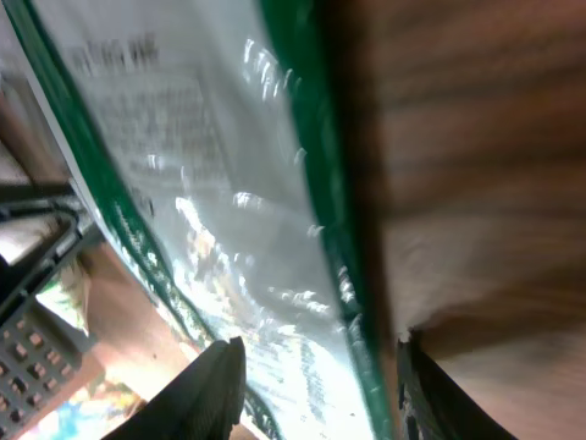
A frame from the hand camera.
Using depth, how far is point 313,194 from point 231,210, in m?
0.021 m.

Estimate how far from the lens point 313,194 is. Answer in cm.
7.3 cm.

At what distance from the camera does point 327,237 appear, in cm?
7.9 cm.

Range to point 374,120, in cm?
6.5 cm.

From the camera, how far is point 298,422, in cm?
14.4 cm.

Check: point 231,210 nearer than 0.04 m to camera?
Nope.

